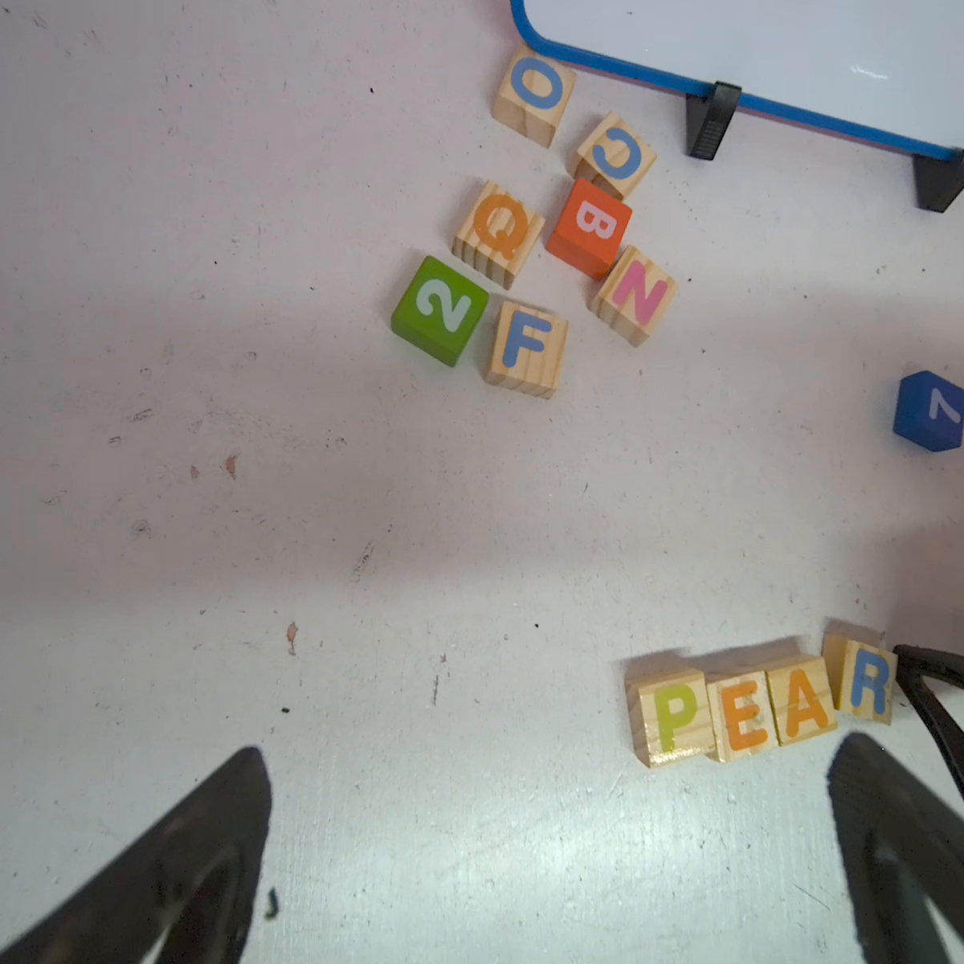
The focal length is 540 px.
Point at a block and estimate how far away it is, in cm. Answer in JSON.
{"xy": [438, 312], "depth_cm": 21.6}
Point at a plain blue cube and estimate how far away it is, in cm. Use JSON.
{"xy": [930, 403], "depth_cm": 27.6}
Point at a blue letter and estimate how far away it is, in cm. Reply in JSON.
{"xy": [619, 135], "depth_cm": 25.2}
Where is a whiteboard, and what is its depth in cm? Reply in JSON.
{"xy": [930, 78], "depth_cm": 26.6}
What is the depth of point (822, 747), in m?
0.248
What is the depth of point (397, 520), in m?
0.215
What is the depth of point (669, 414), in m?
0.254
